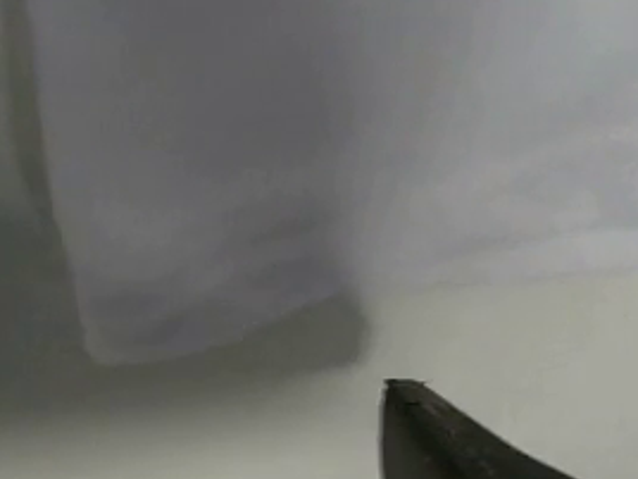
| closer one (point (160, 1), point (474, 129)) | point (160, 1) |
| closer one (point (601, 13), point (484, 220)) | point (601, 13) |
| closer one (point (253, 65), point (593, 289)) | point (253, 65) |
